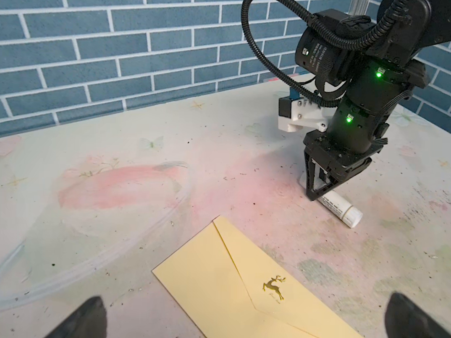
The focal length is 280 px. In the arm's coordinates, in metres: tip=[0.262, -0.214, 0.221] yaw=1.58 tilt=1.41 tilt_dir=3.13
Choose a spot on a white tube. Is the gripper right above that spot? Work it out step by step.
White tube: at (341, 211)
Where the gripper would land: below the image
Error right in the image ≈ 0.168 m
Error up in the image ≈ 0.224 m
Image right, in the arm's axes = (cos(yaw), sin(yaw)) = (cos(1.58), sin(1.58)) = (-0.009, 1.000)
Image up, in the arm's axes = (-sin(yaw), cos(yaw)) = (-1.000, -0.009)
Move = error right × image right + error up × image up = 0.168 × (-0.009, 1.000) + 0.224 × (-1.000, -0.009) = (-0.226, 0.166) m
Goal = tip + move = (0.262, -0.214) + (-0.226, 0.166) = (0.036, -0.048) m
Length of the move = √((-0.226)² + 0.166²) = 0.280 m
Lined up (within 0.02 m)? 0.280 ≥ 0.02, so no
